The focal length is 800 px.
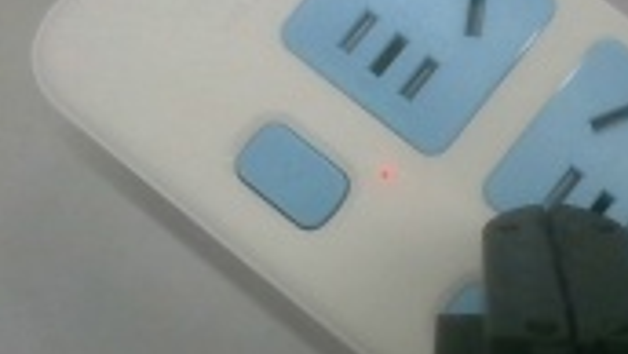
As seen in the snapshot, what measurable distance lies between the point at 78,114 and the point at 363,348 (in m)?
0.060

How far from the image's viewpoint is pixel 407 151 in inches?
5.02

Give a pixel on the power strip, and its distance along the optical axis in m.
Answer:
(257,16), 0.135 m

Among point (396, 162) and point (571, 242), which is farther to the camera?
point (396, 162)

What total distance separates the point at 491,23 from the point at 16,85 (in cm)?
9.8

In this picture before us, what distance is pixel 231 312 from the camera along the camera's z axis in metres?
0.159

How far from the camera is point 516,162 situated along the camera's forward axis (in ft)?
0.404

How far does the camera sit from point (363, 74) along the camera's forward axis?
0.130 m

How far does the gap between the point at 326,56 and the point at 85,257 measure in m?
0.067

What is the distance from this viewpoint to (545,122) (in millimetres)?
123

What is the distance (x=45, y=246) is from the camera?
16.8 cm

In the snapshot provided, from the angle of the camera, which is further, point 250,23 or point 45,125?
point 45,125

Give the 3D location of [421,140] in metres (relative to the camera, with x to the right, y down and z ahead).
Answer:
(0.018, -0.006, 0.127)

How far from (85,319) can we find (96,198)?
0.077 ft

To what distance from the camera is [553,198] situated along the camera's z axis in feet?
0.397

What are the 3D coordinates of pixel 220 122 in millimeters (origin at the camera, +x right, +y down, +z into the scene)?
(-14, -9, 135)

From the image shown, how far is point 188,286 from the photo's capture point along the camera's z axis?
0.161 m

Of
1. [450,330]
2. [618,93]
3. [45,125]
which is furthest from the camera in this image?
[45,125]
